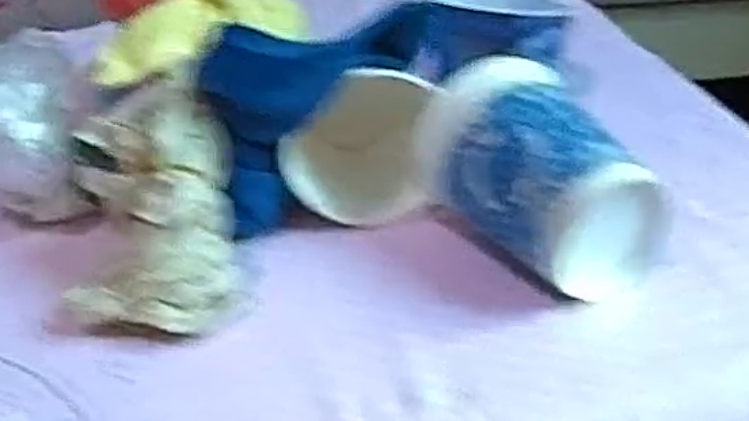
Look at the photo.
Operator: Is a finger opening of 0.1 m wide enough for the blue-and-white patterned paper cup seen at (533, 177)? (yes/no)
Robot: yes
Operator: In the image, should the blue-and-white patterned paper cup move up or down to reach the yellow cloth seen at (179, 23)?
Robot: up
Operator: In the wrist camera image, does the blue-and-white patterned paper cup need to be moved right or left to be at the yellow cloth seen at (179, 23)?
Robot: left
